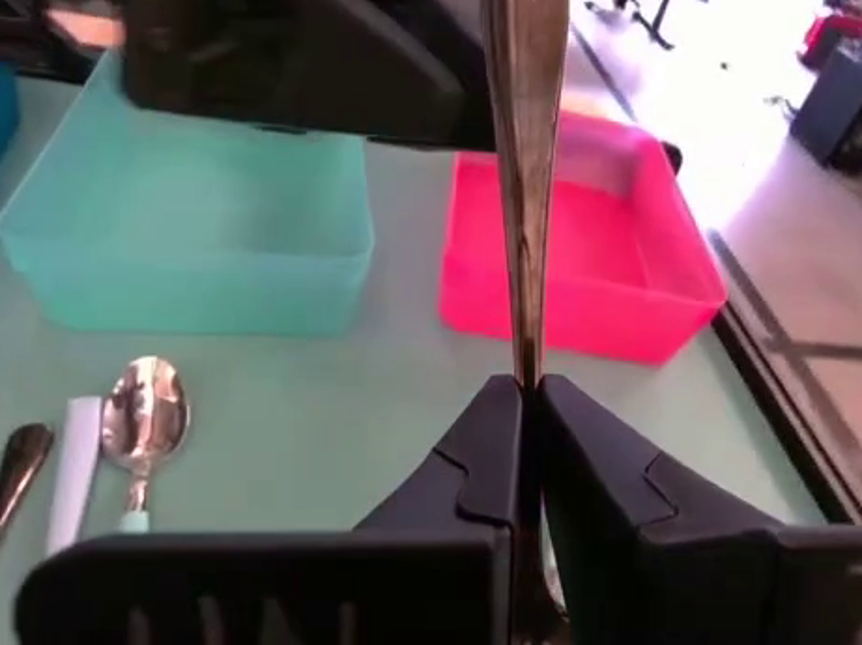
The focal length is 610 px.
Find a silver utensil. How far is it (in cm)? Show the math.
Position in the image: (146, 414)
Edge pixels: (102, 428), (169, 455)
Size in pixels = √((169 − 102)² + (455 − 428)²) = 72 px
Actual size ≈ 3.5 cm
Distance from the camera = focal length × actual size / size in pixels = 610 × 3.5 / 72 = 29.7 cm
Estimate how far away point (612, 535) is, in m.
0.067
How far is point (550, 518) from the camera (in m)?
0.094
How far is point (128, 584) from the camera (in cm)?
3.4
